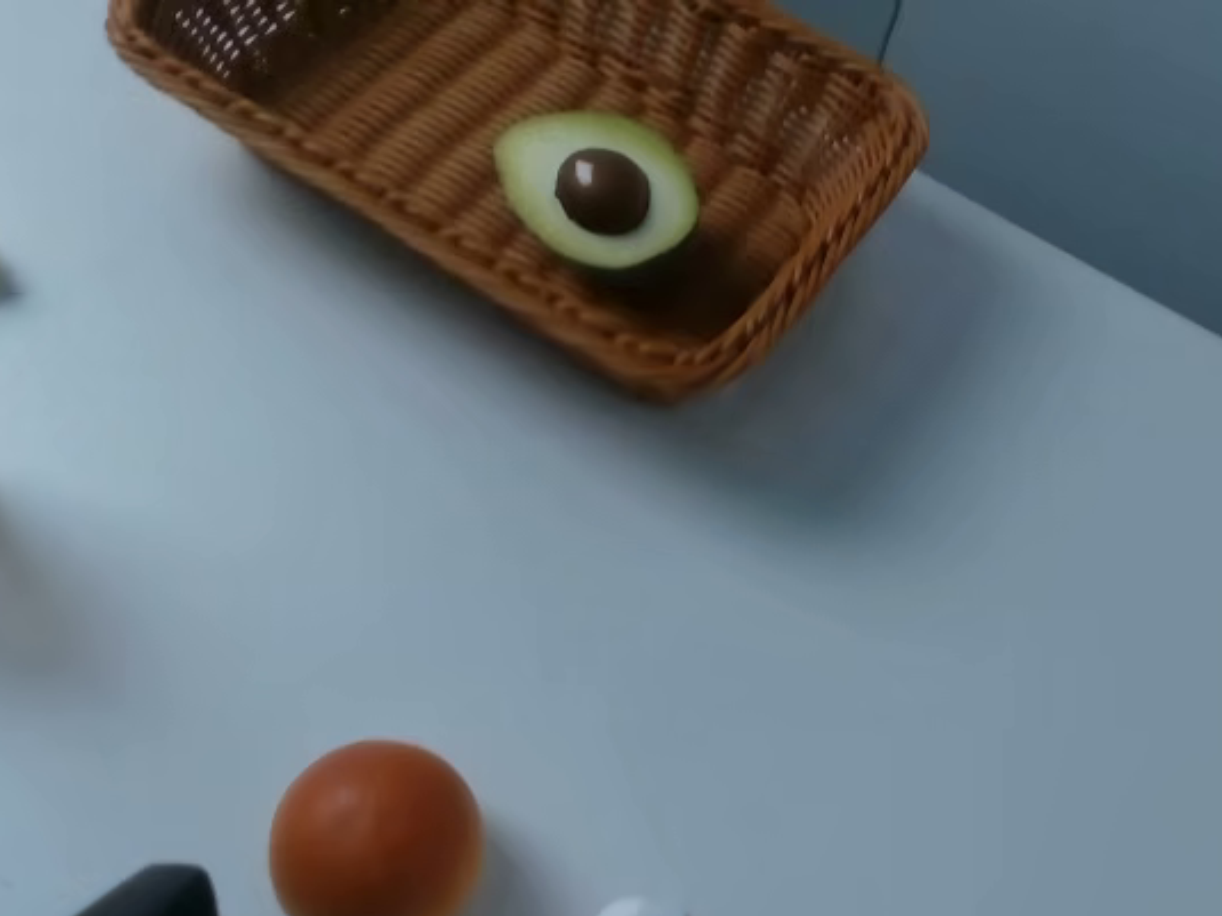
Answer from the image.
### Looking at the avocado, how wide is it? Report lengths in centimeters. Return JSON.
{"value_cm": 7.3}

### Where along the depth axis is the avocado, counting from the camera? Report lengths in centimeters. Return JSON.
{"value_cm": 52.8}

